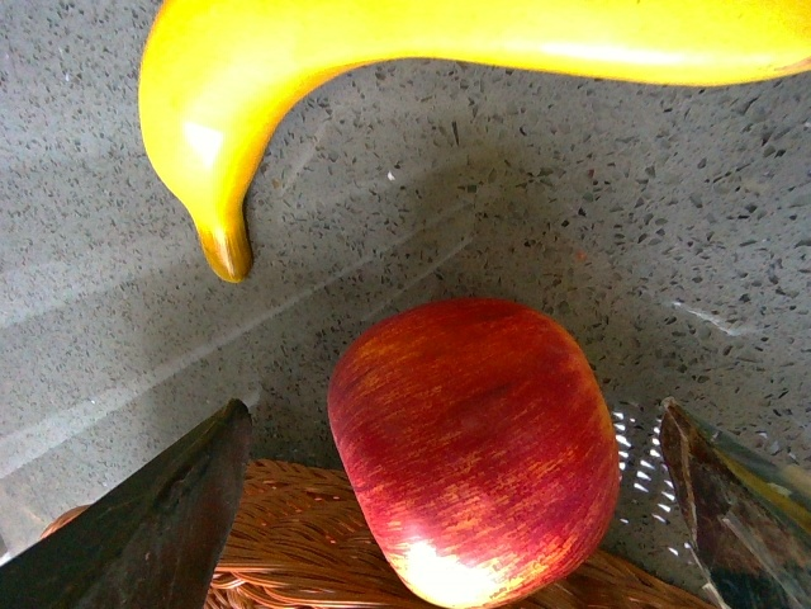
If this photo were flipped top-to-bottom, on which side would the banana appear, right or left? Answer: Left.
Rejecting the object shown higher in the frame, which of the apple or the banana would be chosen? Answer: The apple.
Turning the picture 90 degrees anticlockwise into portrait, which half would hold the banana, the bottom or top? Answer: Bottom.
